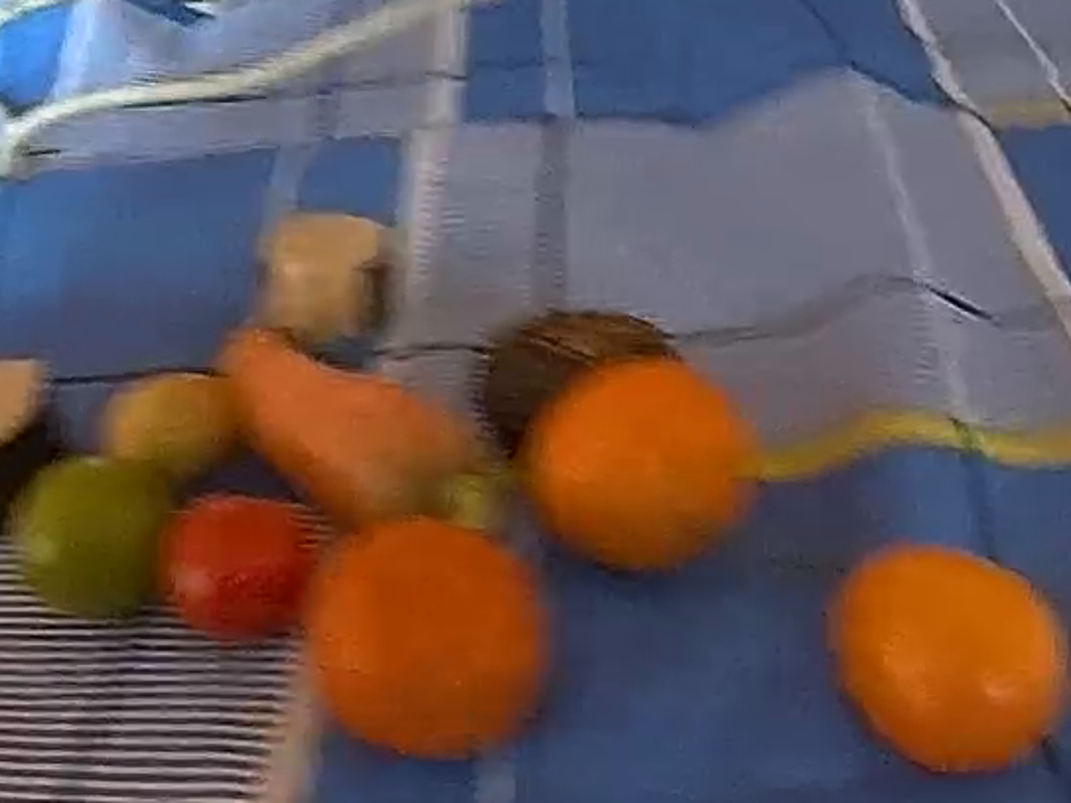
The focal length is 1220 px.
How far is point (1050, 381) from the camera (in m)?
0.259
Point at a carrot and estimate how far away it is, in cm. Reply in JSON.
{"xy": [346, 425], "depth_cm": 23.6}
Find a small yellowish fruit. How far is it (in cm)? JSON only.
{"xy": [168, 421], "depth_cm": 25.4}
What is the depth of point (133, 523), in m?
0.225
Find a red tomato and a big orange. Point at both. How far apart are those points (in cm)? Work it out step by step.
Red tomato: at (237, 563), depth ≈ 21.9 cm
Big orange: at (425, 632), depth ≈ 19.2 cm
Difference in the image plane ≈ 4.1 cm
Depth difference = 21.9 - 19.2 = 2.7 cm
Total distance = √(difference in the image plane² + depth difference²) = √(4.1² + 2.7²) = 4.9 cm
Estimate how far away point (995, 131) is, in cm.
34.6
